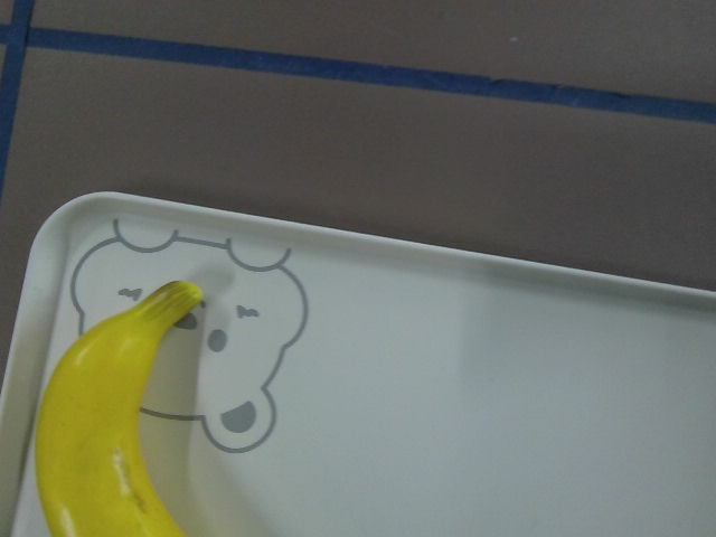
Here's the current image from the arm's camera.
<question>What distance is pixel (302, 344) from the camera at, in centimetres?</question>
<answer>24.9</answer>
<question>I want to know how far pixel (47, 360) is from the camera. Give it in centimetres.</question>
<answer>24.8</answer>
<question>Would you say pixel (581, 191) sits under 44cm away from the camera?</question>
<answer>yes</answer>
